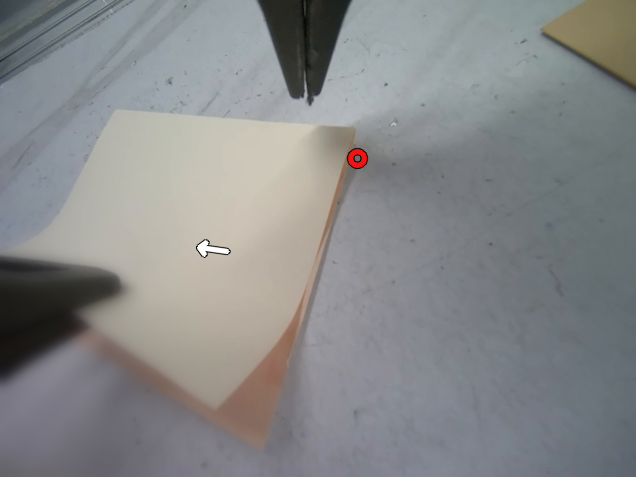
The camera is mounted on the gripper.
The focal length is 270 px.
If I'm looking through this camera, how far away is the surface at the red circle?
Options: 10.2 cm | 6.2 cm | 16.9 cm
10.2 cm
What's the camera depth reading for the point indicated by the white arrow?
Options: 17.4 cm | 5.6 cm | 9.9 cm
9.9 cm
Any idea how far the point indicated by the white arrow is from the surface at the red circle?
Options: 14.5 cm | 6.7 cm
6.7 cm
